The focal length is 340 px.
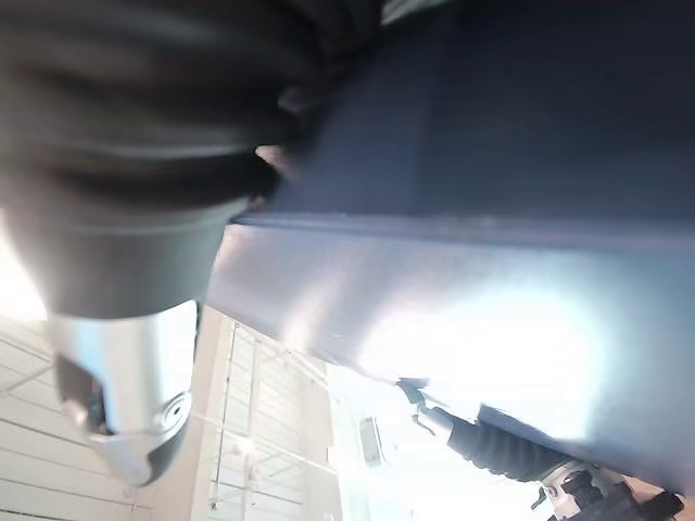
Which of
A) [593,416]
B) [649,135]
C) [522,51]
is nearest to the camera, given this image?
[649,135]

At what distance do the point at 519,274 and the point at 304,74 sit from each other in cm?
6.7

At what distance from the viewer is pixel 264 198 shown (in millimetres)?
85

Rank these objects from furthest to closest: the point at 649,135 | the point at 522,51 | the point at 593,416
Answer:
the point at 593,416 > the point at 522,51 > the point at 649,135

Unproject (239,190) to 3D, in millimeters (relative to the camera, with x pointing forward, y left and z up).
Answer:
(81, 22, 20)

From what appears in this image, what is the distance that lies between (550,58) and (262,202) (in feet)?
0.205

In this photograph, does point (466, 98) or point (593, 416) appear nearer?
point (466, 98)

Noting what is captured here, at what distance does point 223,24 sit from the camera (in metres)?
0.077

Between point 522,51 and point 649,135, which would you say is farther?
point 522,51

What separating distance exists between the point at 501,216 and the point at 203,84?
6.0cm

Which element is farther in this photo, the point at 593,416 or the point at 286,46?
the point at 593,416

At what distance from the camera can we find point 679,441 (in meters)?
0.142

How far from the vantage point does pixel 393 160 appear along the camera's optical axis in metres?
0.077

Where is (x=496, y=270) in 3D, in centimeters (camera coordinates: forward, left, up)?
(7.7, -3.7, 0.1)

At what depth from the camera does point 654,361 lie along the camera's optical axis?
0.094 metres

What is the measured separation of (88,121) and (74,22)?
2.0cm

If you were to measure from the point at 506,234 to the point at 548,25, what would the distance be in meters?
0.049

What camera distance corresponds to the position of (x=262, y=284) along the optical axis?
18.1 cm

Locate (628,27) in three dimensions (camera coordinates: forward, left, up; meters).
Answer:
(0.049, -0.043, 0.036)

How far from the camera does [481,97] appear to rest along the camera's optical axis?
58 mm

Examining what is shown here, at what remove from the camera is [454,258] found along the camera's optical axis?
0.086 metres

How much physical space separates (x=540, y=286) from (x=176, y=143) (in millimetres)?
76

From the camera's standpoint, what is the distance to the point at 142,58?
7.7cm
